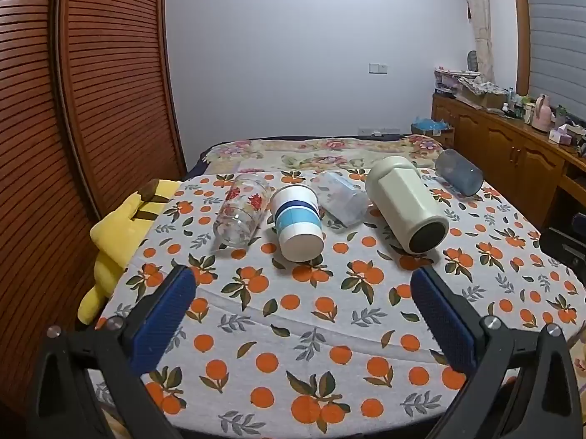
Q1. would the grey-blue tumbler travel farther from the camera or closer to it on its way to the orange-print cloth at [307, 355]?
A1. closer

Q2. Seen from the wrist camera, is moving the orange-print cloth at [307, 355] toward the cream faceted mug a move to the right or to the left?
A2. right

Q3. Is the grey-blue tumbler positioned on the right or on the left of the orange-print cloth at [307, 355], as seen in the image?
A3. right

Q4. which way does the cream faceted mug move in the image to get to the orange-print cloth at [307, 355], up or down?
A4. down

